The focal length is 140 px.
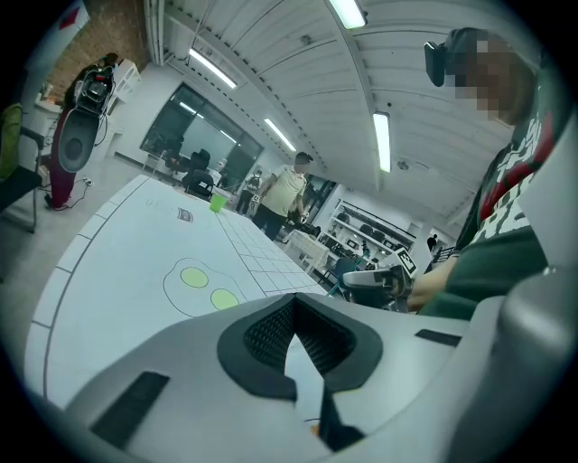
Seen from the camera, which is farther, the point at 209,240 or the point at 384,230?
the point at 384,230

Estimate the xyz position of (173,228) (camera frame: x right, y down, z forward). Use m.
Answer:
(-0.269, -0.002, 0.257)

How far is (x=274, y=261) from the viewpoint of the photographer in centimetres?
45.1

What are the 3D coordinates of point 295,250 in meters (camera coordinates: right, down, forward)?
(0.145, 0.641, 3.979)

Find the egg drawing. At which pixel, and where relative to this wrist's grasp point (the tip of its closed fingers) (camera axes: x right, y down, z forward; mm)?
(195,276), offset (-163, 23, 79)

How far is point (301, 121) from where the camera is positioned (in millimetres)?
2717

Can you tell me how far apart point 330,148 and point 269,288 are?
3779 mm

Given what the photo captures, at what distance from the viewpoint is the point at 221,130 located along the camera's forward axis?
3.589 metres

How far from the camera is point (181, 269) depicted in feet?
0.591

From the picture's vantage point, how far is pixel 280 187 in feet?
5.998

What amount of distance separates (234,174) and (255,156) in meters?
1.047

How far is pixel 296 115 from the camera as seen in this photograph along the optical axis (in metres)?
2.556

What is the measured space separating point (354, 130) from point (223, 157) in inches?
160.58

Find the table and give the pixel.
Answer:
[108,254]

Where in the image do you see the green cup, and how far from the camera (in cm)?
(217, 204), 54.7 cm

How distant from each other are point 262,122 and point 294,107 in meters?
1.771

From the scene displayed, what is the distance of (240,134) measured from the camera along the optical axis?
4.031m

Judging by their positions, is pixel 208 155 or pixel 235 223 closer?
pixel 235 223

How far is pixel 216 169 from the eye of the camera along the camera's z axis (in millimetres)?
3687

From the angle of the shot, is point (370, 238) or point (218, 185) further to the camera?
point (218, 185)
